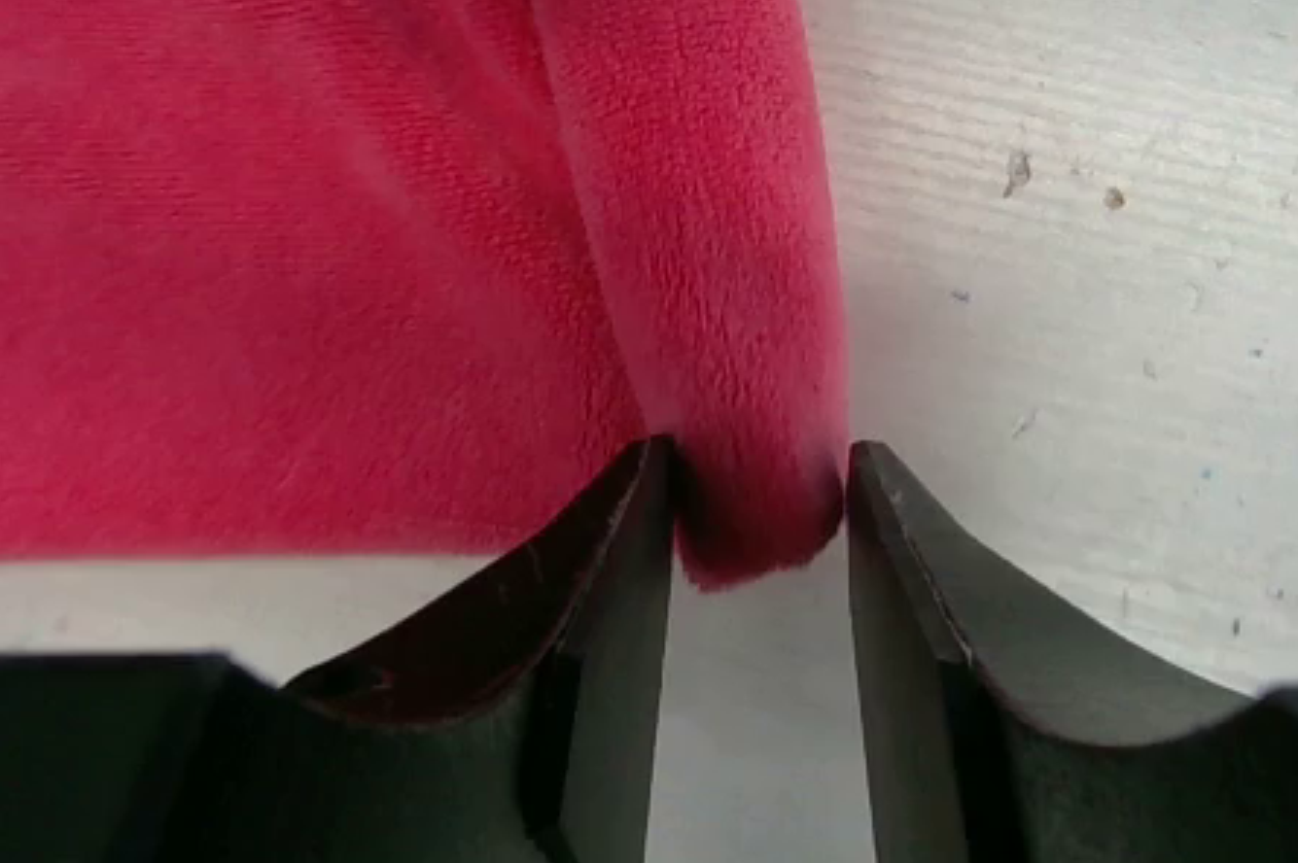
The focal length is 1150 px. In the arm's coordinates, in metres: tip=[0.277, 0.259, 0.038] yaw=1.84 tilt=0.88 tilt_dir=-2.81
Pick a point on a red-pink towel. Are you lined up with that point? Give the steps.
Red-pink towel: pixel (298, 182)
Going straight down, the gripper lands at: (760, 465)
Offset right in the picture ~ -0.072 m
Offset up in the picture ~ 0.042 m
Picture right, in the arm's axes = (cos(yaw), sin(yaw)) = (cos(1.84), sin(1.84)) = (-0.266, 0.964)
Picture up, in the arm's axes = (-sin(yaw), cos(yaw)) = (-0.964, -0.266)
Move = offset right * picture right + offset up * picture up = -0.072 * (-0.266, 0.964) + 0.042 * (-0.964, -0.266) = (-0.021, -0.081) m
New position = tip + move = (0.277, 0.259) + (-0.021, -0.081) = (0.256, 0.178) m
Distance to move = sqrt((-0.021)**2 + (-0.081)**2) = 0.084 m
Lined up (within 0.02 m)? 0.084 >= 0.02, so no
